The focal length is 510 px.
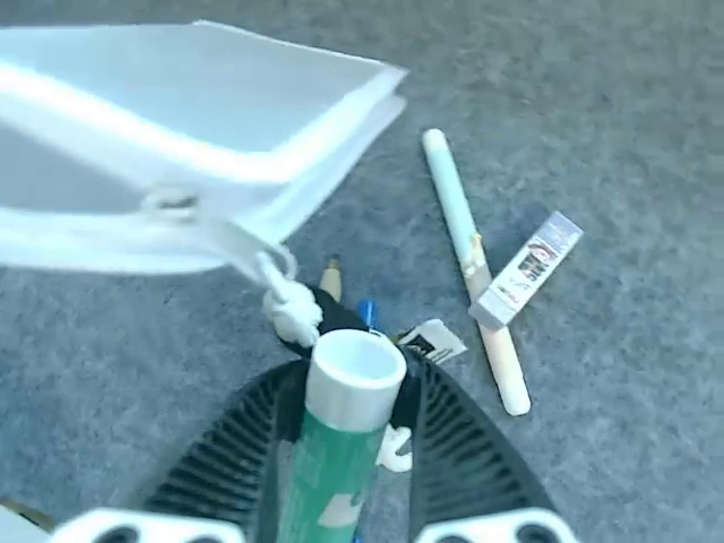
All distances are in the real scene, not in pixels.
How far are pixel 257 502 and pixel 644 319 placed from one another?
0.645 feet

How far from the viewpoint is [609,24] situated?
0.267 meters

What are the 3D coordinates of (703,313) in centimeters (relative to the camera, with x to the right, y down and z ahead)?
(14.1, 1.8, 22.0)

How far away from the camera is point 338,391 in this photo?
111 millimetres

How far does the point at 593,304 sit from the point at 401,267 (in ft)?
0.292

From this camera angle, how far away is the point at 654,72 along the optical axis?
0.837ft

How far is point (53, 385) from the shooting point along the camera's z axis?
264 millimetres

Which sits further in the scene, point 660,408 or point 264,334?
point 264,334

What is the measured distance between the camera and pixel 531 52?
0.888ft

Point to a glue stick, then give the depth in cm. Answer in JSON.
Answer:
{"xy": [338, 441], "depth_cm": 11.6}

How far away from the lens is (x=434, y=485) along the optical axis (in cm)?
8.5

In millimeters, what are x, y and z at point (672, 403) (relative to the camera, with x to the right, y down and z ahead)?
(123, 54, 212)

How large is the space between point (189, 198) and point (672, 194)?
0.717 ft

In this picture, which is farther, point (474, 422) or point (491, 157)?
point (491, 157)

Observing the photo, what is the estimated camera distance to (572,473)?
21.1 centimetres

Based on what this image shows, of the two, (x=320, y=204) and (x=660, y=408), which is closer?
(x=660, y=408)

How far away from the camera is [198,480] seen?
84 millimetres

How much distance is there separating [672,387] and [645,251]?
60 mm
